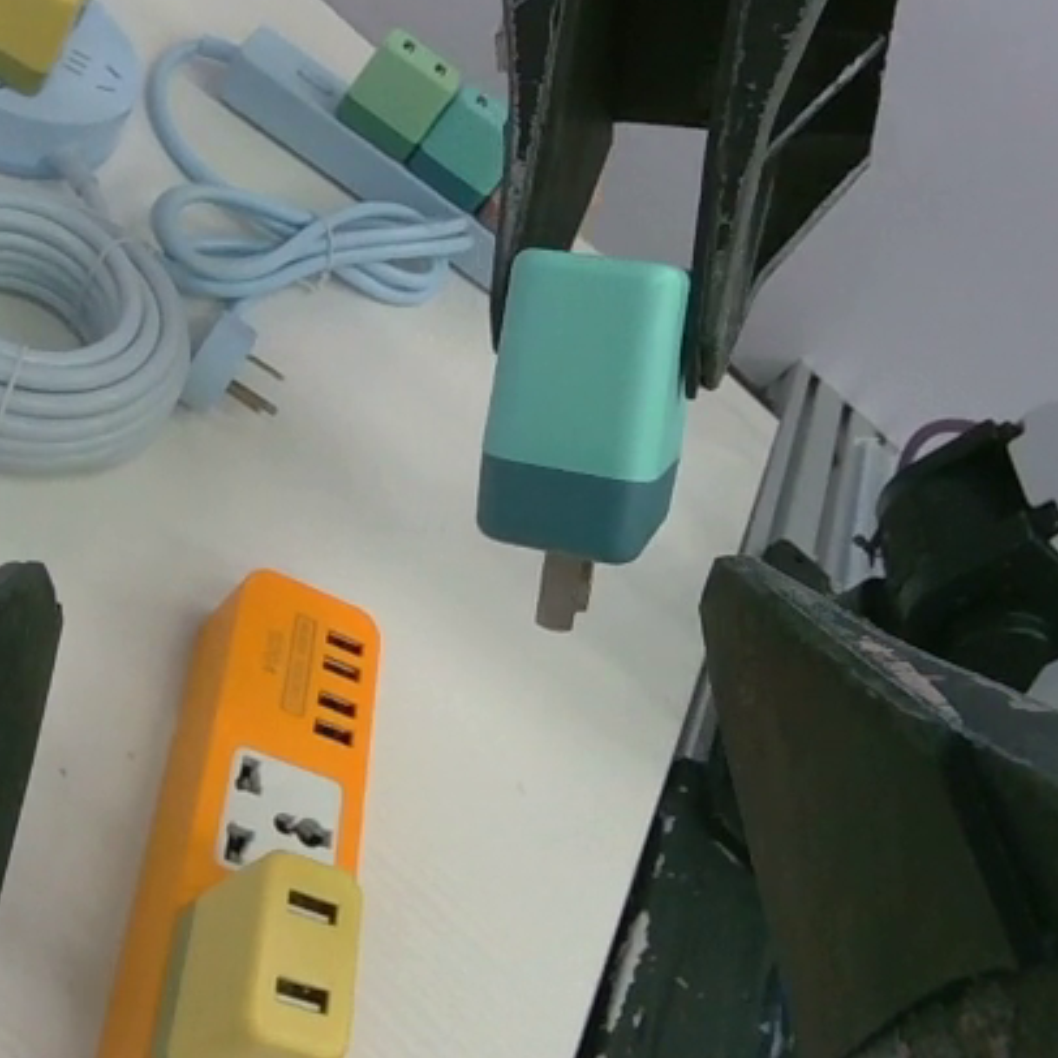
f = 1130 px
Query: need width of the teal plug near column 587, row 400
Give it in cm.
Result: 2.9 centimeters
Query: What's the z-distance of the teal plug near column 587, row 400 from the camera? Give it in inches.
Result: 6.6 inches
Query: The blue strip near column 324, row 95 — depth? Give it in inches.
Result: 21.2 inches
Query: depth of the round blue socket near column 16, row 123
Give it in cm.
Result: 41.2 centimeters
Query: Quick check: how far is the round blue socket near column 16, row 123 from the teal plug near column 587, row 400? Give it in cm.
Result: 31.7 centimeters
